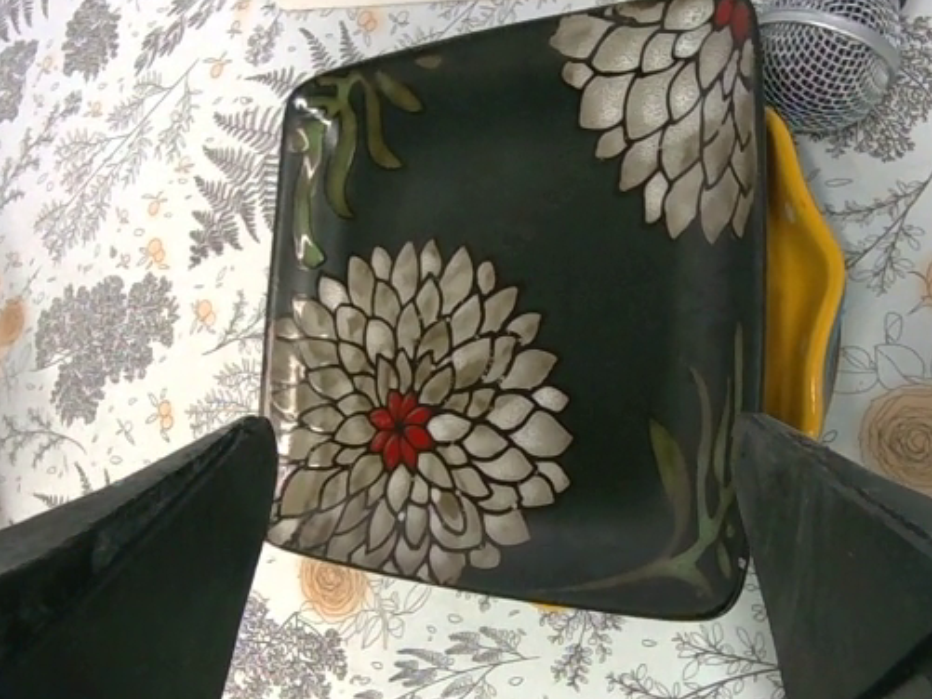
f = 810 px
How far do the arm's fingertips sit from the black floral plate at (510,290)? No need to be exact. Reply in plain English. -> Close to 14 centimetres.
